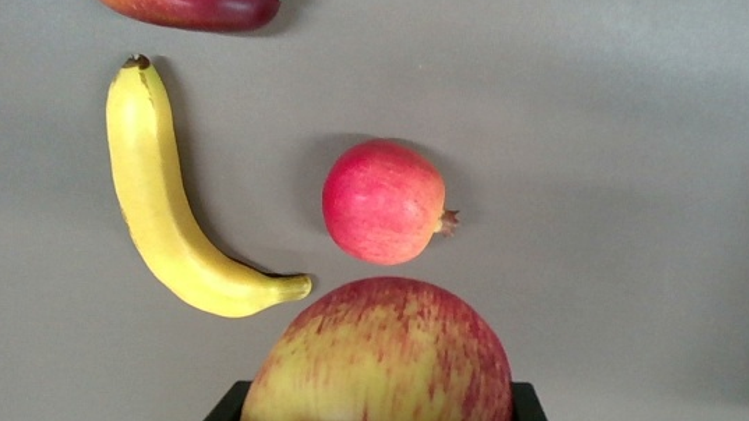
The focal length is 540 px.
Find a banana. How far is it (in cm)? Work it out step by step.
Pixel: (175, 212)
Opposite edges: (106, 106), (258, 311)
Size in pixels = √((258 − 106)² + (311 − 106)²) = 255 px
Physical size ≈ 16.6 cm
Depth = focal length × physical size ÷ size in pixels = 540 × 16.6 ÷ 255 = 35.2 cm
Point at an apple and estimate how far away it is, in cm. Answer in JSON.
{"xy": [377, 411], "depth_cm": 11.6}
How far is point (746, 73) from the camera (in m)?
0.371
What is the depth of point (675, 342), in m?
0.445
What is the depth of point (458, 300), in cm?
14.9
